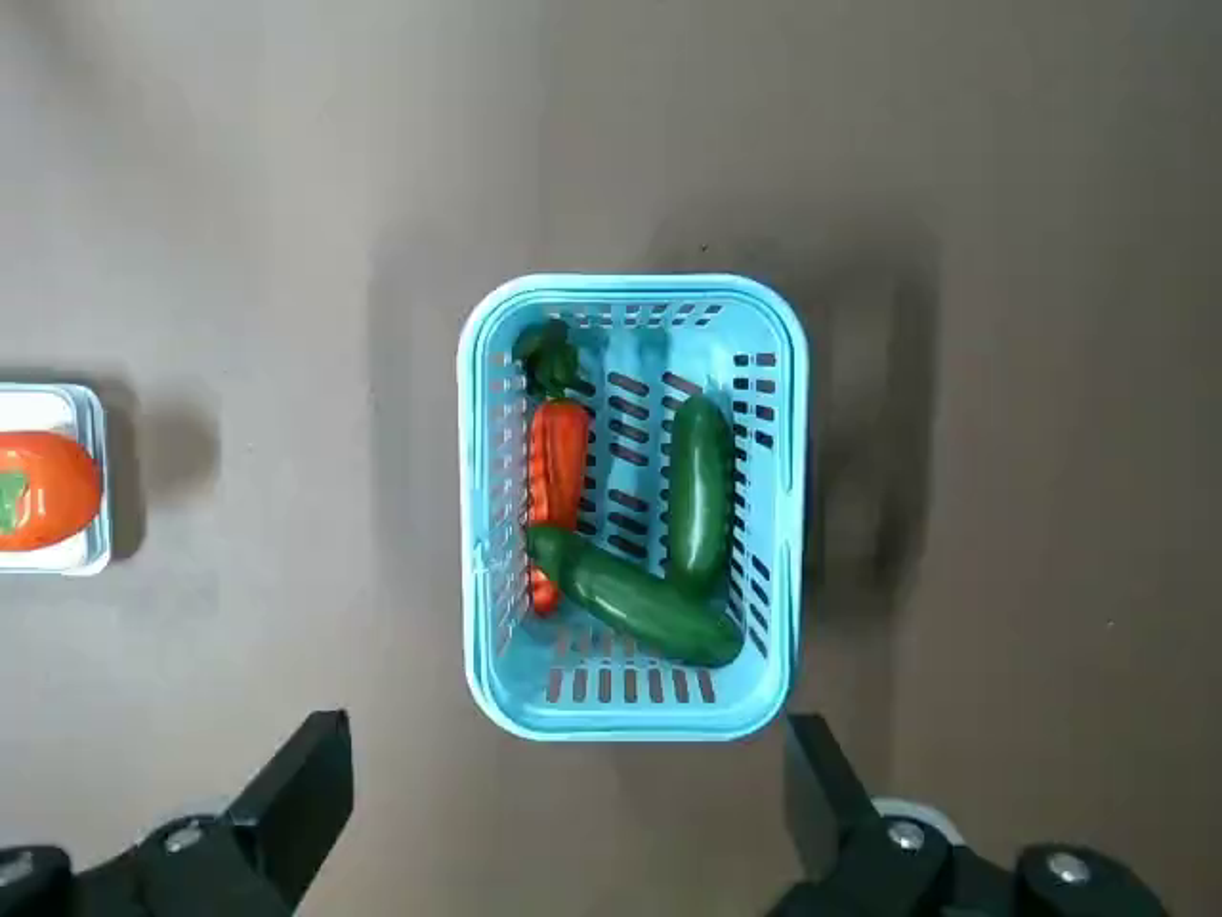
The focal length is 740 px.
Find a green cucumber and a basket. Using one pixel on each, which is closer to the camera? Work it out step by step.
Green cucumber: pixel (638, 602), depth ≈ 50.7 cm
Basket: pixel (659, 339), depth ≈ 56.3 cm
Compare the depths: 50.7 < 56.3
Closer to the camera: green cucumber
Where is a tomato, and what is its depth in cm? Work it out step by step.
Pixel: (48, 476)
Opposite edges: (51, 432), (51, 543)
Apparent size = 543 - 432 = 111 px
Physical size ≈ 7.5 cm
Distance from the camera = focal length × physical size / apparent size = 740 × 7.5 / 111 = 50.0 cm
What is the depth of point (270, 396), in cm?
57.1
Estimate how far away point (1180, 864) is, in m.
0.620
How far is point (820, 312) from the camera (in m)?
0.562
